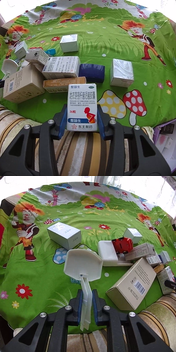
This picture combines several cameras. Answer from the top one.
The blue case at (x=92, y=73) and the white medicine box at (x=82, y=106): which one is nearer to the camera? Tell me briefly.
The white medicine box sits closer.

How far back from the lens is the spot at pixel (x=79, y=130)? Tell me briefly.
Roughly 98 millimeters.

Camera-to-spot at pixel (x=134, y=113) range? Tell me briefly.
It's 139 millimeters away.

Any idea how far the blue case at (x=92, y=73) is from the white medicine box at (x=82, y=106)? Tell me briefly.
Roughly 69 millimeters.

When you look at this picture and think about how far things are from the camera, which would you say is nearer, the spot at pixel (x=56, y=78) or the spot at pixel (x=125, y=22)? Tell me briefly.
The spot at pixel (x=56, y=78) is nearer the lens.

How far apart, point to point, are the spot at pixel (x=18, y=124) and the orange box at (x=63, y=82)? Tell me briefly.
Estimated: 120 millimeters.

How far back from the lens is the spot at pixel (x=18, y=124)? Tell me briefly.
104 millimeters from the camera.

